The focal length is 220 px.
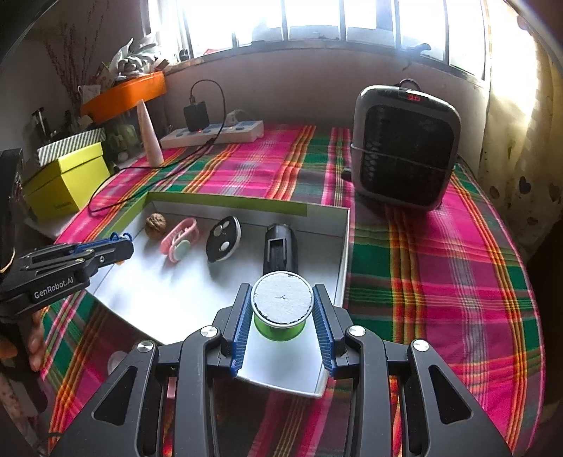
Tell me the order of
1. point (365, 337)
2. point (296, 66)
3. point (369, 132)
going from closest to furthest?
point (365, 337), point (369, 132), point (296, 66)

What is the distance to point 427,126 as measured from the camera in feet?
0.496

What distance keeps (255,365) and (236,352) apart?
0.070 meters

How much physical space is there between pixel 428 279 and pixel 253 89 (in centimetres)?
56.1

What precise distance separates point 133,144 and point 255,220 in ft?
1.684

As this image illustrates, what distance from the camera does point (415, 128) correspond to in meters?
0.159

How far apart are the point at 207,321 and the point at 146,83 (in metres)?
0.601

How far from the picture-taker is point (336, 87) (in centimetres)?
42.0

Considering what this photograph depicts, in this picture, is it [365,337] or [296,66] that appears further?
[296,66]

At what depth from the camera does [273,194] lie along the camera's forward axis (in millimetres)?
262

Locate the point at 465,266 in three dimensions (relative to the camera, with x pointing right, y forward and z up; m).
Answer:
(0.192, 0.161, -0.032)

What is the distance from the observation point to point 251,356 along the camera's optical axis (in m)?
0.132

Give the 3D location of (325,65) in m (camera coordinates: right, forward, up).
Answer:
(0.108, 0.390, 0.406)

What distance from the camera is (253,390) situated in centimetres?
11.5

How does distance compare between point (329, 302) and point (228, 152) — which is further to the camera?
point (228, 152)

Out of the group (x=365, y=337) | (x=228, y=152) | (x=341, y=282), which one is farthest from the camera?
(x=228, y=152)

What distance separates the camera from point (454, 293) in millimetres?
145

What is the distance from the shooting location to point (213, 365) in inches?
2.53

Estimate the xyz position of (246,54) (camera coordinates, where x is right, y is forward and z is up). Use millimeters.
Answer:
(-85, 407, 467)

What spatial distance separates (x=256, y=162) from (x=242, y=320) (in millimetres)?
285

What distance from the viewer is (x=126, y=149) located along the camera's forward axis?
459mm

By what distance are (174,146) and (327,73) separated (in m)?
0.408

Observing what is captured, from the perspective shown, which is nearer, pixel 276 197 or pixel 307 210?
pixel 307 210
